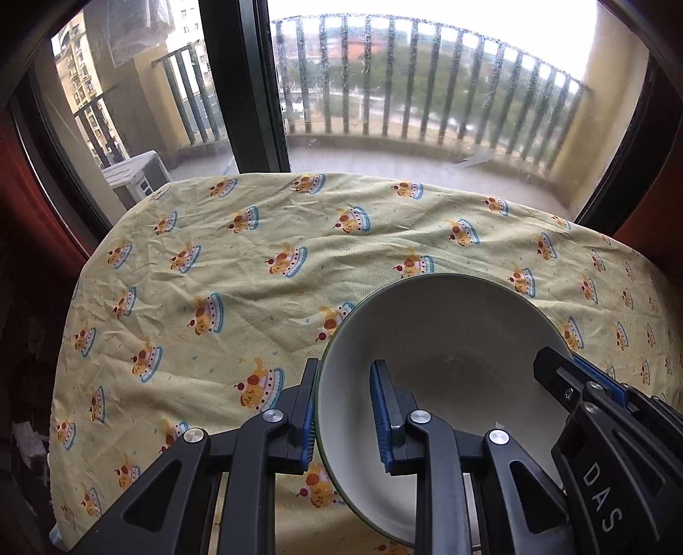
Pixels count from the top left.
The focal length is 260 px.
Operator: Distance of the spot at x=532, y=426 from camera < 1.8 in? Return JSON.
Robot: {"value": false}
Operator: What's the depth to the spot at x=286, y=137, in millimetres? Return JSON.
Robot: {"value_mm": 448}
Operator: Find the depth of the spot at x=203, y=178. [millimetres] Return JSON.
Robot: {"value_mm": 309}
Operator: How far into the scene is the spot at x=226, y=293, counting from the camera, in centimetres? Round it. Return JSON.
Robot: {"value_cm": 22}
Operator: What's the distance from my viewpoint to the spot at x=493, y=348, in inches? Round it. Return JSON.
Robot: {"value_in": 5}
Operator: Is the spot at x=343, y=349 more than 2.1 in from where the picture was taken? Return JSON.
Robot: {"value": true}
